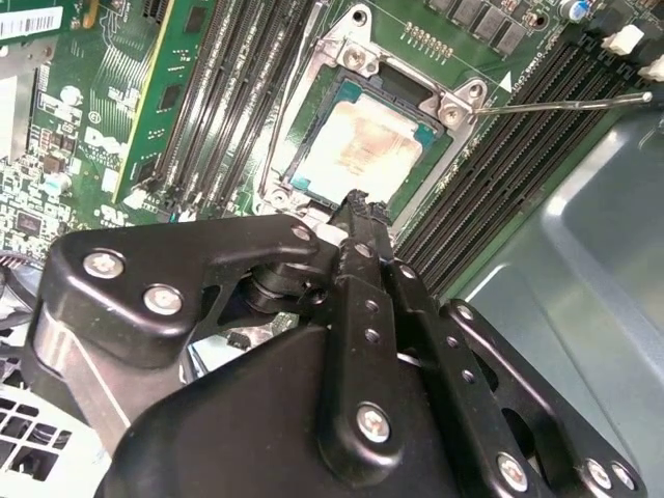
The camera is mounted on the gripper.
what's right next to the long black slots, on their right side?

a smooth grey metal panel

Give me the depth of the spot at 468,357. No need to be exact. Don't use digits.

Four inches

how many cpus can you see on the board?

There is one CPU in view.

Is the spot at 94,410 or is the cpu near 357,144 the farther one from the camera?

The cpu near 357,144

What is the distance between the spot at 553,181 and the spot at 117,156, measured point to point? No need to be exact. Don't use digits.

Eight inches

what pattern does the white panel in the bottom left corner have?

It has a grid of square openings.

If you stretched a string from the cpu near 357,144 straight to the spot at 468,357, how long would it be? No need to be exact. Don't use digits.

Four inches

